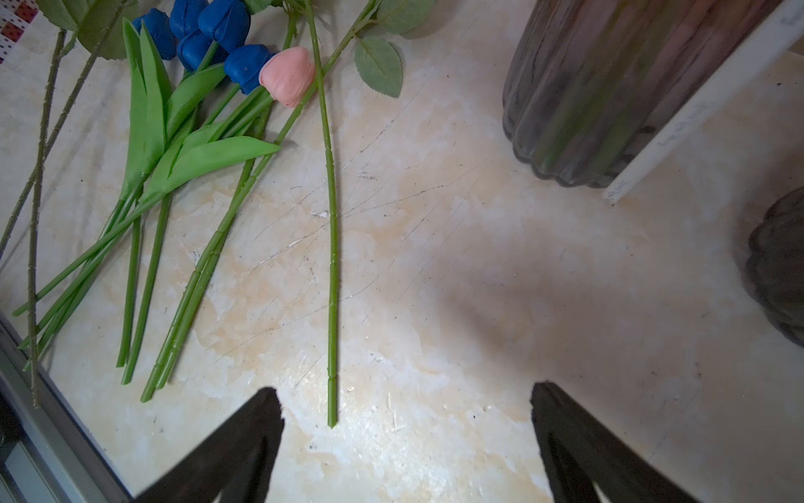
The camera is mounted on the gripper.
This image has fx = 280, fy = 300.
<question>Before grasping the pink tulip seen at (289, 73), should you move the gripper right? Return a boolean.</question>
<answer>false</answer>
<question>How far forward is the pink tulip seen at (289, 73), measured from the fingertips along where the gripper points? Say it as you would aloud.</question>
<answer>nineteen centimetres</answer>
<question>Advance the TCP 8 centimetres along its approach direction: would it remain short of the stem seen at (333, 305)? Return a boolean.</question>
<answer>true</answer>
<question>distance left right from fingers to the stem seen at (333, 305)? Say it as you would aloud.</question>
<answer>five centimetres to the left</answer>
